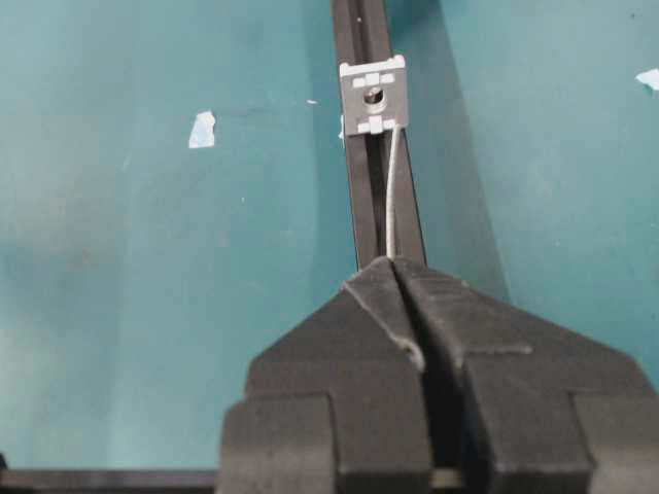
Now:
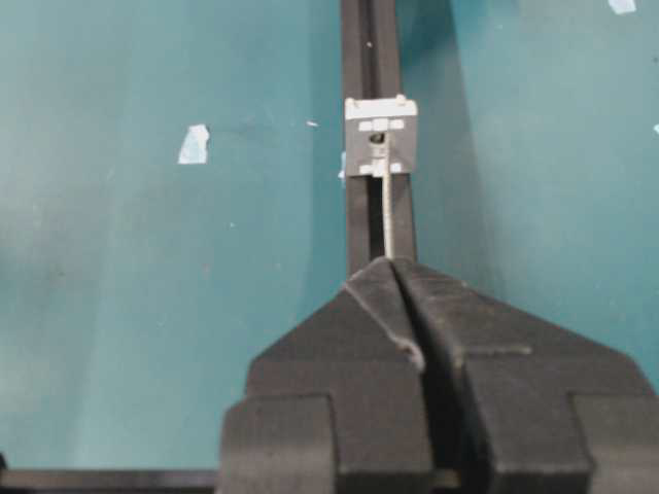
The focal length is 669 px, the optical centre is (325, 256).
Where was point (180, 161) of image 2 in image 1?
[190, 145]
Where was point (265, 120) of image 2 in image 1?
[267, 103]
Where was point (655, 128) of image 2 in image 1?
[637, 78]
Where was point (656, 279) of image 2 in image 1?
[648, 214]
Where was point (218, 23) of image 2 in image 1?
[217, 19]
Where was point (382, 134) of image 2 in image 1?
[376, 94]
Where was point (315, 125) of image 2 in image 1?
[315, 102]
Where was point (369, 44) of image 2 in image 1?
[359, 19]
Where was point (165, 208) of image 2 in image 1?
[179, 189]
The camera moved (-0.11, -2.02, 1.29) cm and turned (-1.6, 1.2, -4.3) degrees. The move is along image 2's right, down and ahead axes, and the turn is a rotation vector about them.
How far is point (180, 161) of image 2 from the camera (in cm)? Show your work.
Match in image 1: (190, 145)
Lens distortion: small
With the camera's turn undone = (190, 145) rotated by (1.6, -1.2, 4.3) degrees = (184, 115)
Parallax in y = 115 − 161 = -46 px
Pixels from centre = 115 − 256 = -141 px
Depth = (focal length × move down − pixels from centre × move ahead) ÷ parallax = (669 × (-2.02) − (-141) × 1.29) ÷ (-46) = (-1351.38 − (-181.89)) ÷ (-46) = -1169.49 ÷ (-46) = 25.4 cm
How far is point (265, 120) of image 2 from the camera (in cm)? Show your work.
Match in image 1: (267, 103)
Lens distortion: small
With the camera's turn undone = (267, 103) rotated by (1.6, -1.2, 4.3) degrees = (265, 78)
Parallax in y = 78 − 120 = -42 px
Pixels from centre = 78 − 256 = -178 px
Depth = (focal length × move down − pixels from centre × move ahead) ÷ parallax = (669 × (-2.02) − (-178) × 1.29) ÷ (-42) = (-1351.38 − (-229.62)) ÷ (-42) = -1121.76 ÷ (-42) = 26.7 cm
